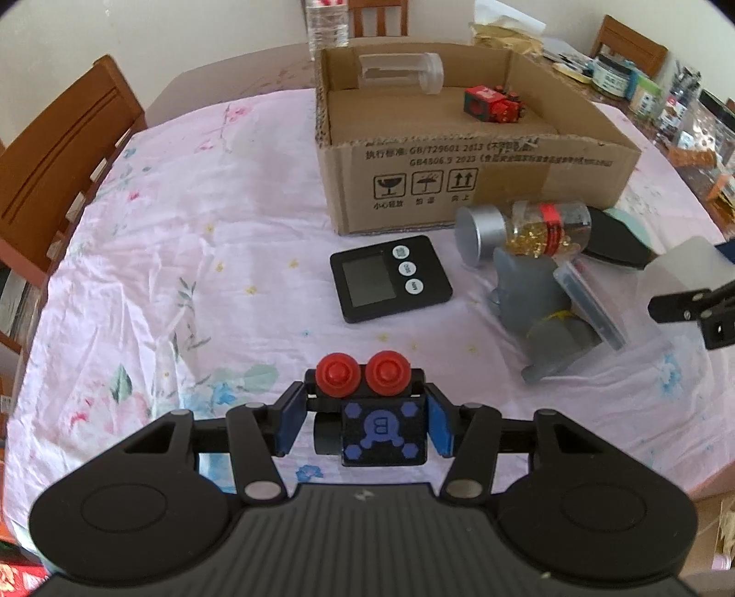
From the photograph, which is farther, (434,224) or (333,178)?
(434,224)

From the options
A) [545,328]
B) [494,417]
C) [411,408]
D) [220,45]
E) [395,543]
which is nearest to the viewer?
[395,543]

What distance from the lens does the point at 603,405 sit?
164 mm

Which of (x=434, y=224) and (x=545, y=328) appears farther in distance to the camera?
(x=434, y=224)

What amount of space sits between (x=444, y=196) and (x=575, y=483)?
0.19 m

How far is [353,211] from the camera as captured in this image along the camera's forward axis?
0.21 meters

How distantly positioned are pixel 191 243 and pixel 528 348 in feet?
0.80

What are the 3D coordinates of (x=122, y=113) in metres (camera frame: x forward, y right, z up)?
(0.400, -0.408, 0.332)

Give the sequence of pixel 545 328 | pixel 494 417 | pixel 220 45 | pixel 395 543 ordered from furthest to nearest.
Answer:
pixel 220 45 → pixel 545 328 → pixel 494 417 → pixel 395 543

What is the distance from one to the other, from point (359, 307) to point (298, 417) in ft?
0.29

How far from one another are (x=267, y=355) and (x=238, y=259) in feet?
0.25

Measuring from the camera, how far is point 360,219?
220 mm

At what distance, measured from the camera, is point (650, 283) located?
0.21 meters

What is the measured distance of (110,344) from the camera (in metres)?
0.20

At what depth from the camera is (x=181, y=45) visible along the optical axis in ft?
2.79

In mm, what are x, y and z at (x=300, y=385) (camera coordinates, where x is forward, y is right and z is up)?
(136, -26, -31)

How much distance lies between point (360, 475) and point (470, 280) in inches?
5.34

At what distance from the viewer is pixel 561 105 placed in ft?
0.86

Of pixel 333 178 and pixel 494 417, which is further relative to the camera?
pixel 333 178

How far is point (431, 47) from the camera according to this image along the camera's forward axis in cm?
30.5

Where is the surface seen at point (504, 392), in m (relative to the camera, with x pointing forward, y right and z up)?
(0.174, 0.078, -0.046)

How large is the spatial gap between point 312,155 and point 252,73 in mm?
324

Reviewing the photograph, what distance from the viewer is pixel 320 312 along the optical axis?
0.673ft
